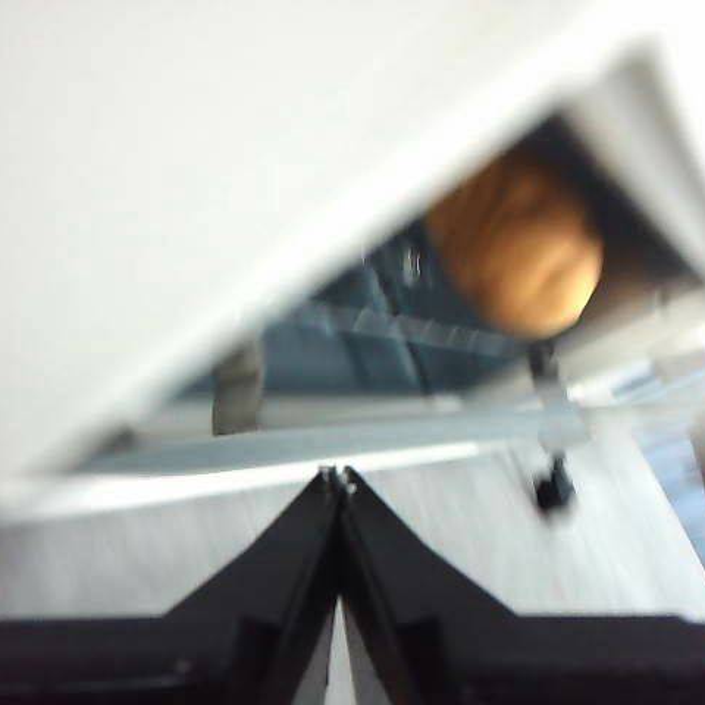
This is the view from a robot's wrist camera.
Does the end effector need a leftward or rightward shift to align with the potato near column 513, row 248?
right
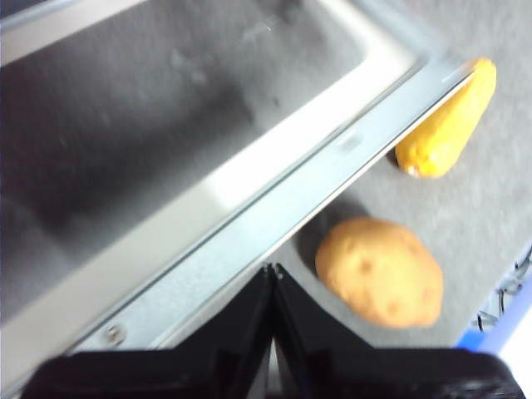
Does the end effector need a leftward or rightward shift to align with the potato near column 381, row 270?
right
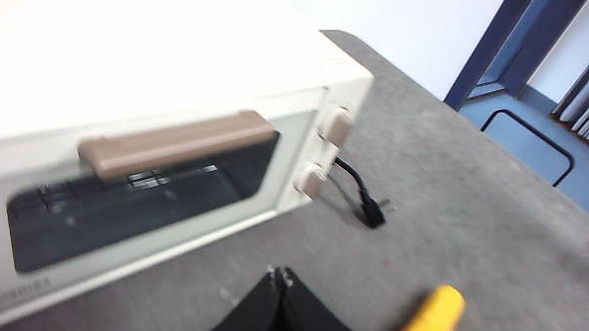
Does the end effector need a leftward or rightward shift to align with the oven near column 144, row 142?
left
